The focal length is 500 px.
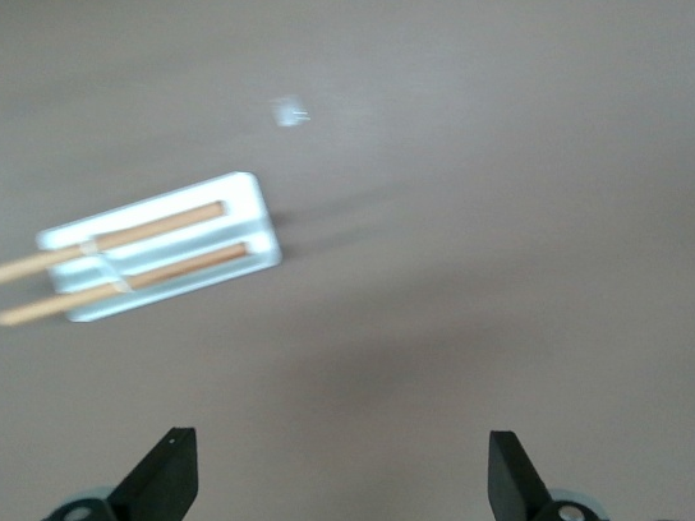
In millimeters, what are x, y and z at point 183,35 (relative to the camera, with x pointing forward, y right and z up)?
(524, -172, 237)

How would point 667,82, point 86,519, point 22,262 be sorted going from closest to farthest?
point 86,519 → point 22,262 → point 667,82

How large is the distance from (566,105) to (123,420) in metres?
0.613

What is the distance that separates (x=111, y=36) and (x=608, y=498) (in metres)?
0.767

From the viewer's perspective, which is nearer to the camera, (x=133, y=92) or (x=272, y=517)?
(x=133, y=92)

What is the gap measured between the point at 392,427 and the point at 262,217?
0.927 feet

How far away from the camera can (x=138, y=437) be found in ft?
1.948

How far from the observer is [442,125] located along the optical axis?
0.523 meters

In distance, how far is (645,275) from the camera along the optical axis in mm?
535

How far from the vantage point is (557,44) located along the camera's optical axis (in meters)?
0.505

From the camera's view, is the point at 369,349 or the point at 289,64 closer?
the point at 289,64

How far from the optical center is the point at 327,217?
54.4cm

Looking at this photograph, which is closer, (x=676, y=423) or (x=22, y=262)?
(x=22, y=262)

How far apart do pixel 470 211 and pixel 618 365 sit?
250 millimetres

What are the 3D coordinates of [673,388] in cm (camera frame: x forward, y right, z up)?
(55.2, 38.0, -15.0)

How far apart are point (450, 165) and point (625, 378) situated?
0.320 metres

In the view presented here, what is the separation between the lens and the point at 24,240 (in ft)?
1.853

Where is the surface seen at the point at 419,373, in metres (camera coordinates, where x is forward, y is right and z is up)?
(0.564, 0.083, -0.129)

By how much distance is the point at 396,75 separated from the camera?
0.518 meters

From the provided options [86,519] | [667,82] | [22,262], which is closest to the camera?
[86,519]

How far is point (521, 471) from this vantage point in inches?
4.78

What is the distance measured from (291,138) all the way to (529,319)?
33.1 centimetres

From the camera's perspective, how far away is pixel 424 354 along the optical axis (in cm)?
56.1
